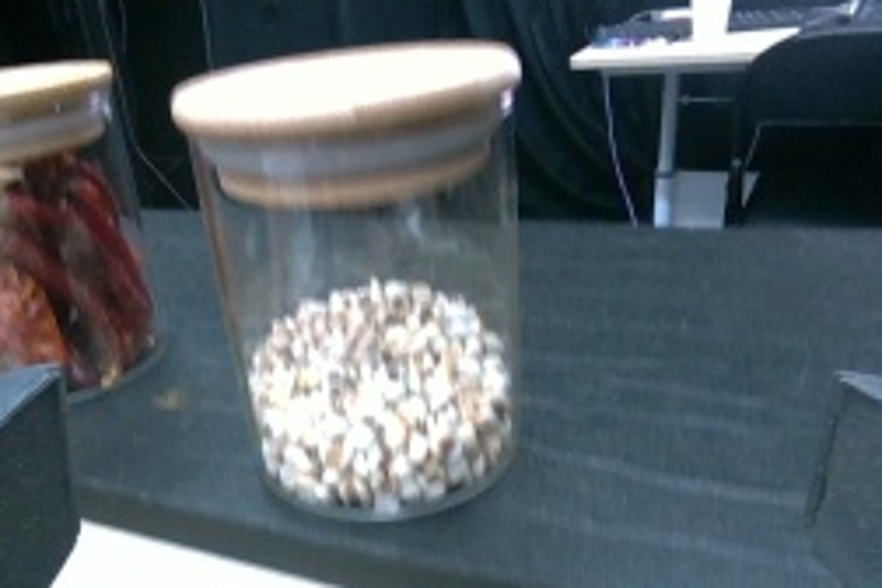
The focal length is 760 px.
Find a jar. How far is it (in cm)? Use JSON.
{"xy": [348, 138], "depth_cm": 12.8}
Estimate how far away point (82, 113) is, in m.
0.202
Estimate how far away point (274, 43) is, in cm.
167.8
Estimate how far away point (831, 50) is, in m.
1.233
